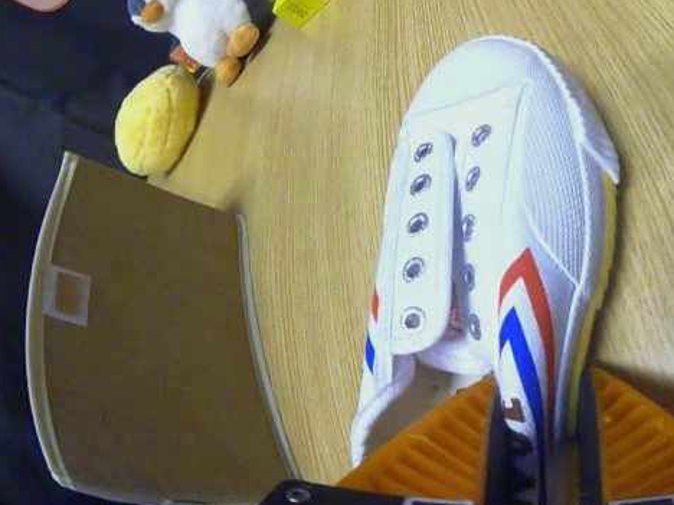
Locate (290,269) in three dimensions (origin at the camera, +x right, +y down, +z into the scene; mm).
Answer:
(-32, 13, 315)

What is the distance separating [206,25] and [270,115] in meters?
0.24

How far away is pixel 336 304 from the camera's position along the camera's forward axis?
0.26m

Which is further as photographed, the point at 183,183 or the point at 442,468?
the point at 183,183

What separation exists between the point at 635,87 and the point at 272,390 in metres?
0.29

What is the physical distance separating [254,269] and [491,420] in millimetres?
264

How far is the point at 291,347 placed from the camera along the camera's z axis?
29.4 centimetres

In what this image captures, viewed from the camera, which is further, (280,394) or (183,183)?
(183,183)

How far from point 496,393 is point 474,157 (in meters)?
0.09

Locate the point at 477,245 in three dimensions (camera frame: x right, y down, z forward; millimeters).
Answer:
(44, -2, 144)

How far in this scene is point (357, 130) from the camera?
0.29 meters

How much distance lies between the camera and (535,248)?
12.3 cm

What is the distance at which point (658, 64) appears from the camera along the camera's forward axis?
0.449 ft

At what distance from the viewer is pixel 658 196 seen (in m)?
0.13

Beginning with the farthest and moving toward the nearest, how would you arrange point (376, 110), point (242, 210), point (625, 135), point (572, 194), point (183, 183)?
point (183, 183) > point (242, 210) > point (376, 110) > point (625, 135) > point (572, 194)

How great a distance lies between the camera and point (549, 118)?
13.0 cm

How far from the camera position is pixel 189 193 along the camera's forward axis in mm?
576

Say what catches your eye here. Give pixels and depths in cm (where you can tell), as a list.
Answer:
- white canvas shoe (497,226)
- plush penguin (199,16): 53.5 cm
- yellow plush (159,120): 63.0 cm
